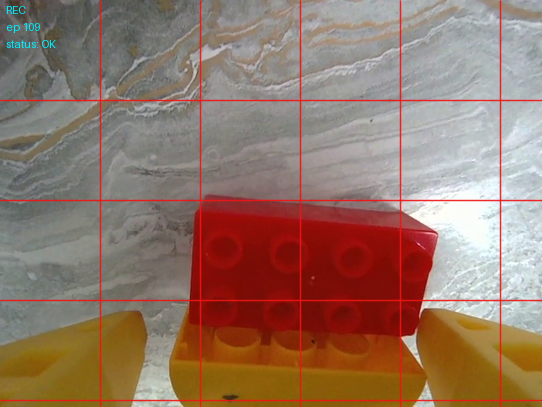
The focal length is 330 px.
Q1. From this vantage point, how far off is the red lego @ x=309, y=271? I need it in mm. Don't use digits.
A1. Eighty-five millimetres.

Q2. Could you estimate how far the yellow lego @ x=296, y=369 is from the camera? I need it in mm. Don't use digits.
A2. Seventy-nine millimetres.

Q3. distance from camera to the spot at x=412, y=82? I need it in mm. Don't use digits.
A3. Ninety-six millimetres.

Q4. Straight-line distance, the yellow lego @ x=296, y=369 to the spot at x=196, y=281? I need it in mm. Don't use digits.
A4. Thirty-two millimetres.

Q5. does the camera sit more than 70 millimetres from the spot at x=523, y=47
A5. Yes.

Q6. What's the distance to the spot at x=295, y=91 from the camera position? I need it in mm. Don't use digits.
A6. Ninety-four millimetres.

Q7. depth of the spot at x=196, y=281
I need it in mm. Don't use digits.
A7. Eighty-three millimetres.

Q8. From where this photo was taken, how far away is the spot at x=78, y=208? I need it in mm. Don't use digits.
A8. Ninety-seven millimetres.

